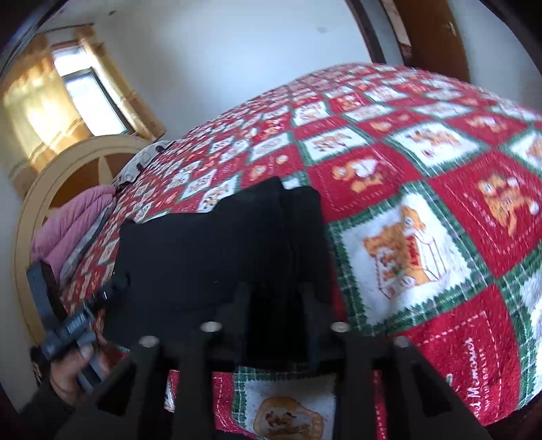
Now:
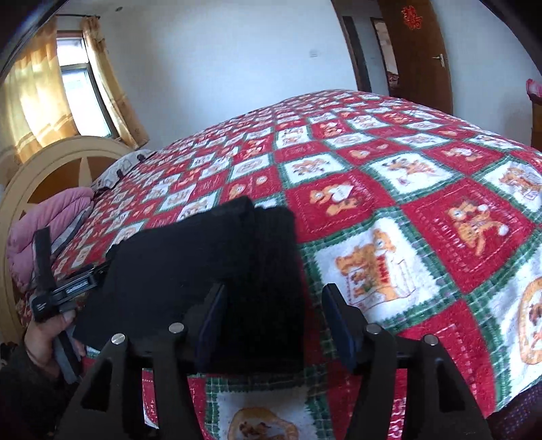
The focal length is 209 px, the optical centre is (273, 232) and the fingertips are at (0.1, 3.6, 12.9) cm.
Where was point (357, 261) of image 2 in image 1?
[386, 241]
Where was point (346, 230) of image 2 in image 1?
[372, 208]
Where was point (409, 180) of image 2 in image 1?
[434, 152]
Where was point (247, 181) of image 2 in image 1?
[268, 162]
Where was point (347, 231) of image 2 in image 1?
[373, 209]
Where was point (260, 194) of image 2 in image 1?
[281, 173]
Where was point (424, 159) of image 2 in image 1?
[448, 129]
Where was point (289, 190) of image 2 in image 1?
[311, 167]
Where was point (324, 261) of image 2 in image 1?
[351, 242]
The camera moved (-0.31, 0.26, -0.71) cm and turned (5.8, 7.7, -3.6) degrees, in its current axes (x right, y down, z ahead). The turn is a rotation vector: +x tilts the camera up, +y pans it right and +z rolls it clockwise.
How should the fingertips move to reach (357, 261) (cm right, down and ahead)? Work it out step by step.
Same point in image 1: (386, 241)
Lens distortion: too large to triangulate
Depth by eye: about 13.7 cm
Right of the camera: about 5.9 cm
Down from the camera: about 2.0 cm
From the fingertips = (right, down, depth) - fingertips = (5.9, 2.0, 13.7) - (0.1, 3.6, 12.9) = (5.8, -1.6, 0.8) cm
Is that point where the fingertips would close? no
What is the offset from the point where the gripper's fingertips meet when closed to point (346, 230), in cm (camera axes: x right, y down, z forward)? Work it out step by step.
Same point in image 1: (372, 208)
Lens distortion: small
Without the rotation = (372, 208) rotated by (-5.8, -7.7, 3.6) degrees = (340, 235)
Disparity in x = 340 - 346 = -6 px, too small to triangulate
Depth by eye: about 16.2 cm
Right of the camera: about 6.0 cm
Down from the camera: about -0.2 cm
From the fingertips = (right, down, depth) - fingertips = (6.0, -0.2, 16.2) - (0.1, 3.6, 12.9) = (5.9, -3.8, 3.3) cm
Is that point where the fingertips would close? no
